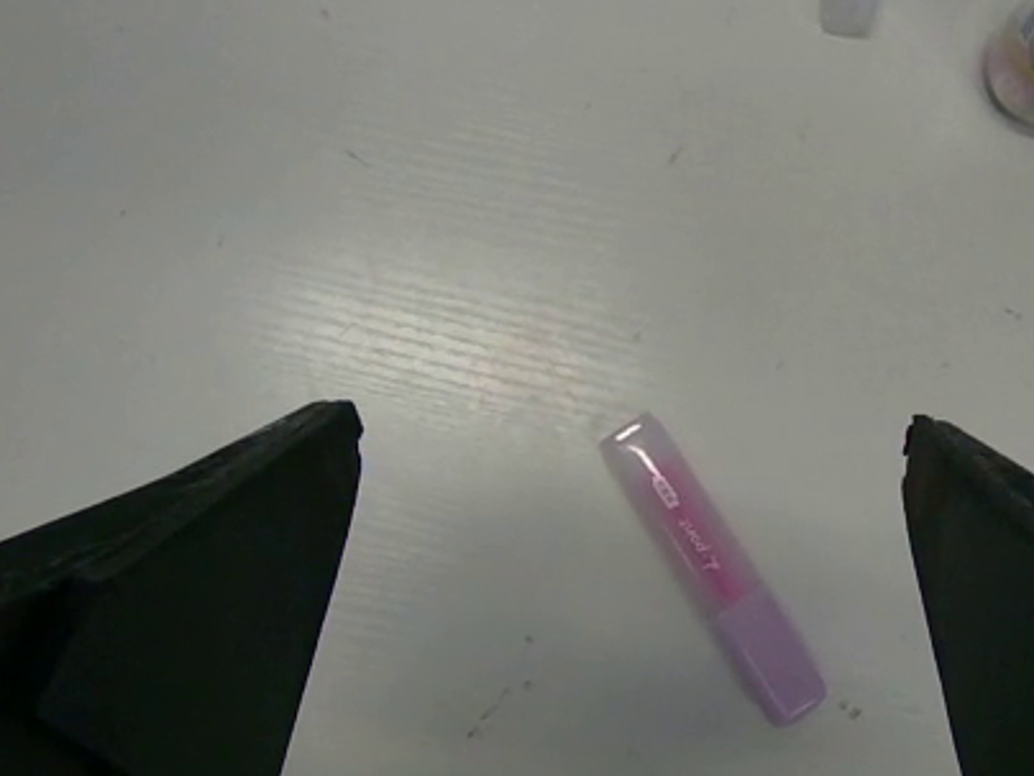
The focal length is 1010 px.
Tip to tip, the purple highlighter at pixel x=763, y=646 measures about 11.5 centimetres.
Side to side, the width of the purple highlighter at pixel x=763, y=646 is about 2.3 centimetres.
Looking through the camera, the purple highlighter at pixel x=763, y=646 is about 34.5 centimetres away.
